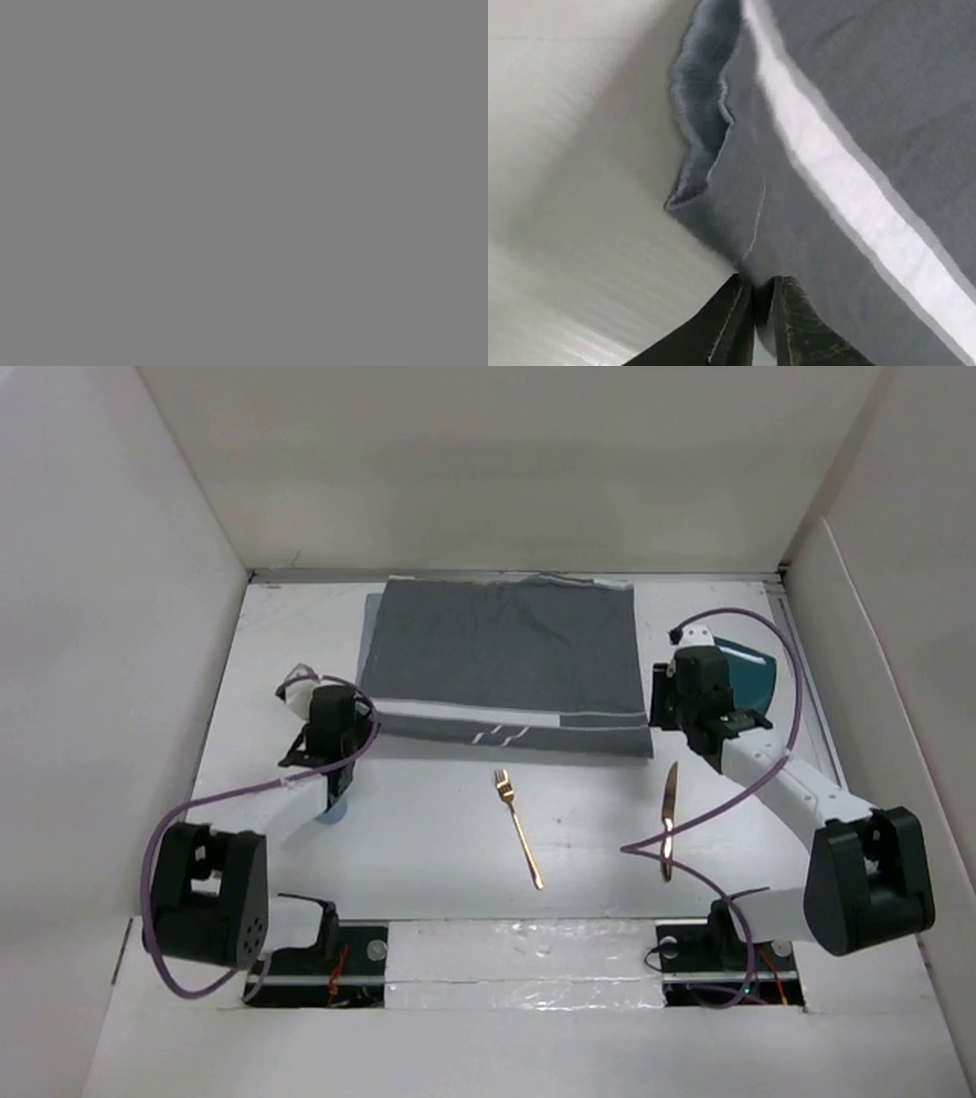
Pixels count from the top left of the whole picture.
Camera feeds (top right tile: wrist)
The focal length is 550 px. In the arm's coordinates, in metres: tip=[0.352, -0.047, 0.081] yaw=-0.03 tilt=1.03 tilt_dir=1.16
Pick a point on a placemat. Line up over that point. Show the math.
Placemat: at (961, 92)
Going straight down, the gripper lands at: (668, 273)
Error right in the image ≈ 0.158 m
Error up in the image ≈ 0.091 m
Image right, in the arm's axes = (cos(yaw), sin(yaw)) = (cos(-0.03), sin(-0.03)) = (1.000, -0.030)
Image up, in the arm's axes = (-sin(yaw), cos(yaw)) = (0.030, 1.000)
Move = error right × image right + error up × image up = 0.158 × (1.000, -0.030) + 0.091 × (0.030, 1.000) = (0.161, 0.086) m
New position = tip + move = (0.352, -0.047) + (0.161, 0.086) = (0.513, 0.039) m
Distance to move = √(0.161² + 0.086²) = 0.183 m
Already lined up (within 0.02 m)? 0.183 ≥ 0.02, so no
